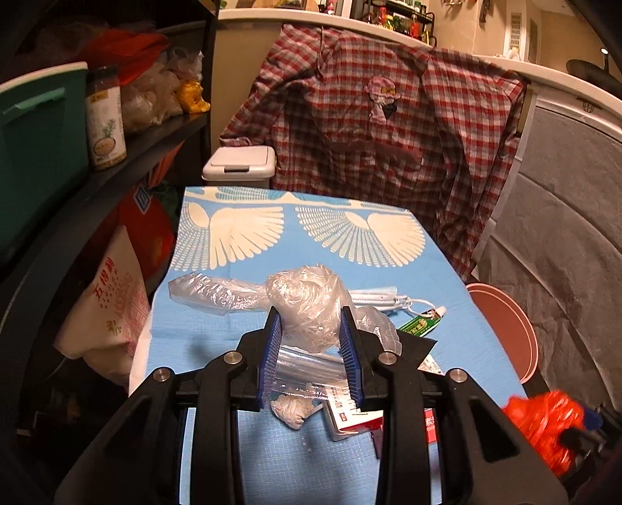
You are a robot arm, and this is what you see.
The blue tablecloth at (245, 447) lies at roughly 6 inches from the camera.
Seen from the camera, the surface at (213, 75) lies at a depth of 21 inches.
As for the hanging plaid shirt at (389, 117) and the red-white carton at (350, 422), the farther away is the hanging plaid shirt.
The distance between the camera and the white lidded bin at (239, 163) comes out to 22 inches.
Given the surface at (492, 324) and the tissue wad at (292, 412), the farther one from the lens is the surface at (492, 324).
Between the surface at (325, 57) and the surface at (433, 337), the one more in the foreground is the surface at (433, 337).
